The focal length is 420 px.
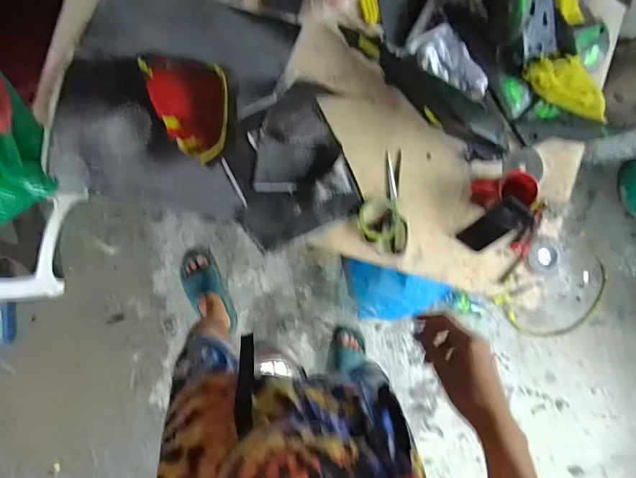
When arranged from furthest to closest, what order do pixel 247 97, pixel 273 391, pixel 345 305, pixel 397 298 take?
pixel 345 305
pixel 397 298
pixel 247 97
pixel 273 391

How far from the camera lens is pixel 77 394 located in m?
1.258

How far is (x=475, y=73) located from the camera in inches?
36.81

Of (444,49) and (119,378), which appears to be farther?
(119,378)

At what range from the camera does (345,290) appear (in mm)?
1344

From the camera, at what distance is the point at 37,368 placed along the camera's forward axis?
1231 millimetres

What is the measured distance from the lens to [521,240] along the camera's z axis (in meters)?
1.001

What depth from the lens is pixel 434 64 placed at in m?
0.942

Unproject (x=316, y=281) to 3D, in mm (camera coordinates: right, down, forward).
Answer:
(-3, 135, 1326)

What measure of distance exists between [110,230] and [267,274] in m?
0.486

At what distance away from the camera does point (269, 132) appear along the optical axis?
0.913 meters

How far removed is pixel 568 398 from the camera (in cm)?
141.7

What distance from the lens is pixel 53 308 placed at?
1.237 metres

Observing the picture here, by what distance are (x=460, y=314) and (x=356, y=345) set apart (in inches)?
13.61

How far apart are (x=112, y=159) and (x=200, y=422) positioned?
58.0 centimetres

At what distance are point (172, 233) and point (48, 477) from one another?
0.791m

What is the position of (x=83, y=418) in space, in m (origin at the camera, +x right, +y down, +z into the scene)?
(-0.701, 0.538, 1.261)

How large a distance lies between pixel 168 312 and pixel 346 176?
718mm

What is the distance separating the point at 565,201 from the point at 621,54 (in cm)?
70.1

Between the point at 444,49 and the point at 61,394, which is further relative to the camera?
the point at 61,394

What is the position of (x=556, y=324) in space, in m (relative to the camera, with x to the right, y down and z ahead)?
(0.800, 0.286, 1.413)

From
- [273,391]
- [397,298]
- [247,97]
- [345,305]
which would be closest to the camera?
[273,391]

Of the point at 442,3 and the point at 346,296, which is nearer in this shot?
the point at 442,3
